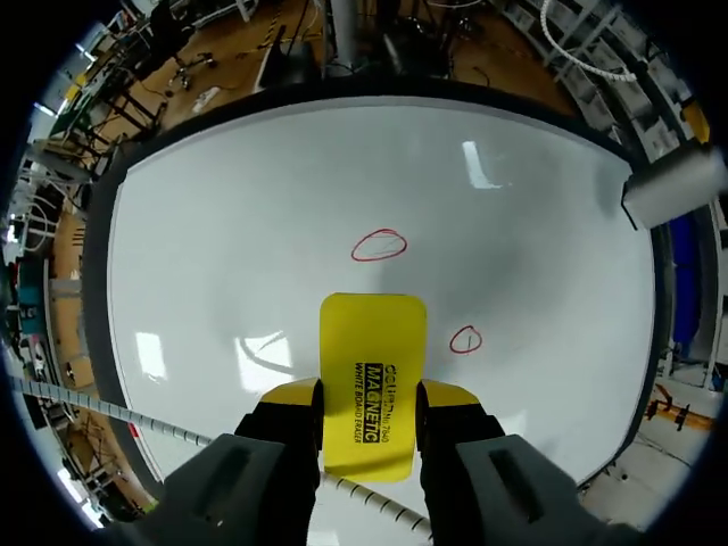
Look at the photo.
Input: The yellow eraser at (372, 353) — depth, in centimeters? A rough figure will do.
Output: ~10 cm
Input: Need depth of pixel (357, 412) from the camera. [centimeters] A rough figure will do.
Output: ~10 cm
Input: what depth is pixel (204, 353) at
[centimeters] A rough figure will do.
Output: ~18 cm
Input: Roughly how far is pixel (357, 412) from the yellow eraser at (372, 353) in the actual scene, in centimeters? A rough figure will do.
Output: ~3 cm
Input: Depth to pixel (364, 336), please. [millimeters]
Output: ~105 mm
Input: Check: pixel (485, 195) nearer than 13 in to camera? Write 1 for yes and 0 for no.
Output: 1
